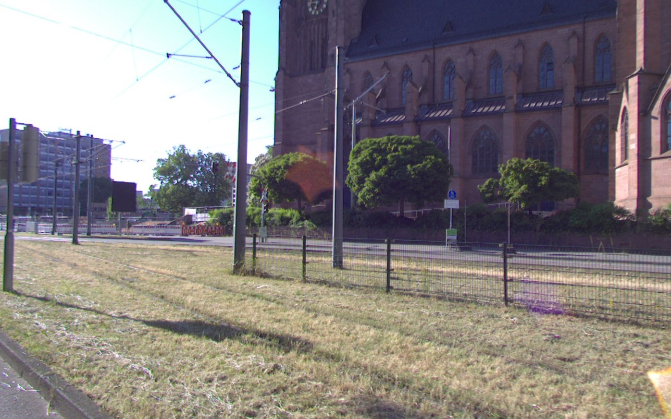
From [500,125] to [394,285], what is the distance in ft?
122

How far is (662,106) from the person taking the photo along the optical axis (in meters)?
30.2

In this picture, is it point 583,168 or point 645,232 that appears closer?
point 645,232

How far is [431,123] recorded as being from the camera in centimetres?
4802

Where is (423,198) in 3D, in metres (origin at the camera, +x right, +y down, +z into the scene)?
(6.32, -0.77, 33.83)

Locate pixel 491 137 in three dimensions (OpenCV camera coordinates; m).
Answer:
(14.90, -6.65, 45.00)

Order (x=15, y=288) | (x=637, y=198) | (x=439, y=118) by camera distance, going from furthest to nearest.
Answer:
(x=439, y=118) → (x=637, y=198) → (x=15, y=288)

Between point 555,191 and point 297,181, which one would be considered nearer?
point 555,191

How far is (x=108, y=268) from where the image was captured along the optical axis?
48.4 feet

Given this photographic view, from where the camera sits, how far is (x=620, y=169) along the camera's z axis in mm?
34854

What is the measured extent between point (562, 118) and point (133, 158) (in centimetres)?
3528

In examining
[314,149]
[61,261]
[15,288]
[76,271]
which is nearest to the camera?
[15,288]

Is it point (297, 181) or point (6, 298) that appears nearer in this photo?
point (6, 298)

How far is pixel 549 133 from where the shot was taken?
1663 inches

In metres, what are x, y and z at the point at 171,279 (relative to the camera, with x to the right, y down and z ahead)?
(-4.03, 1.67, 12.08)

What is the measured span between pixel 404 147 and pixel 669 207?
17.3 m

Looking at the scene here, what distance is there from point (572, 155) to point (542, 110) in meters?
5.06

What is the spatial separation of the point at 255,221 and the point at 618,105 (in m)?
33.5

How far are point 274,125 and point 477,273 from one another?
54447 mm

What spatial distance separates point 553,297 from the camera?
9.14m

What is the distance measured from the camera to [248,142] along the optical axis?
1411 centimetres

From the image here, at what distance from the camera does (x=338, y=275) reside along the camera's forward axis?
1324 centimetres

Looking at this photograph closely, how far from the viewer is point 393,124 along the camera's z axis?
50000 mm
